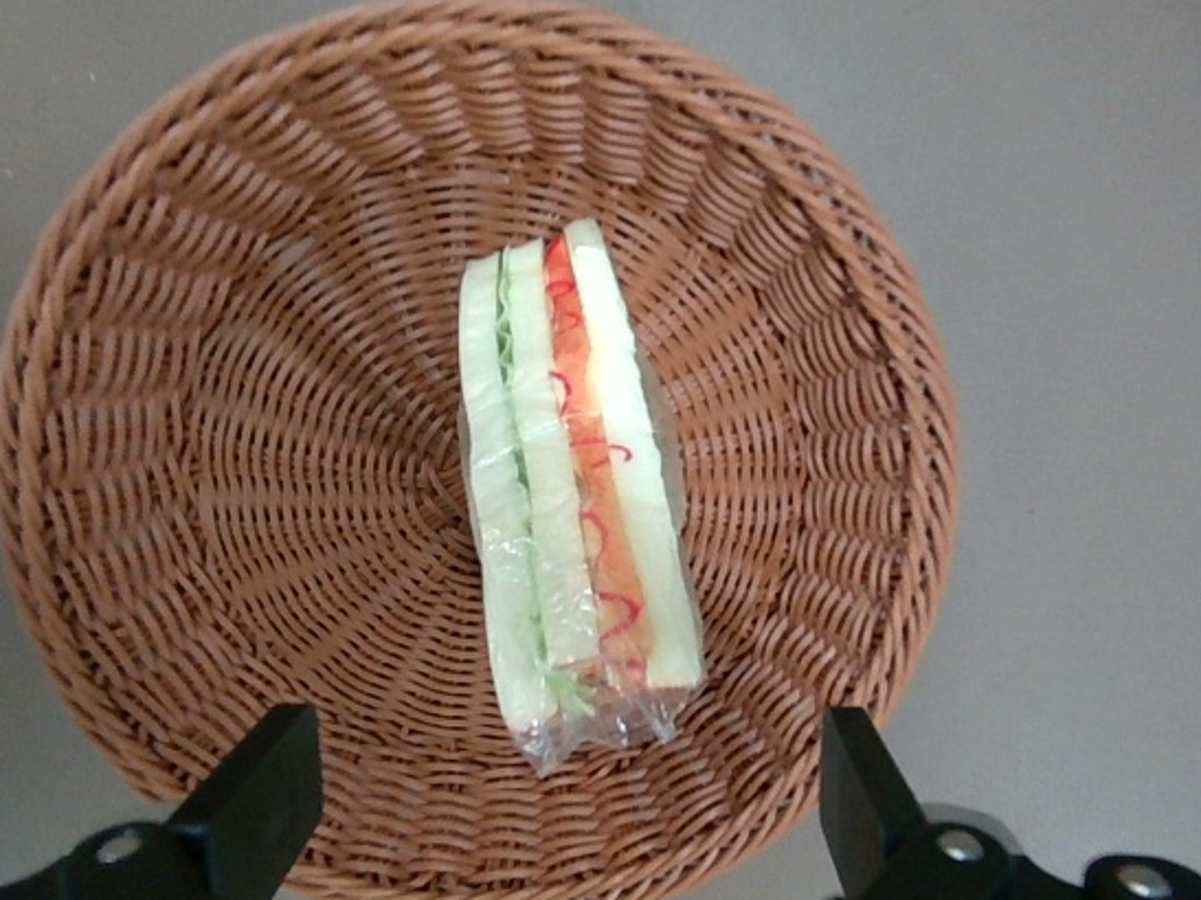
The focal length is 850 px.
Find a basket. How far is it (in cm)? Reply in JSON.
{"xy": [220, 411], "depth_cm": 29.5}
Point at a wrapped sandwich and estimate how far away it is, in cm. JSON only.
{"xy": [567, 501], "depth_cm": 21.2}
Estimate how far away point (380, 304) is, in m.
0.291
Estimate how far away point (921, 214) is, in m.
0.305
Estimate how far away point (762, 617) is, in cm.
31.3
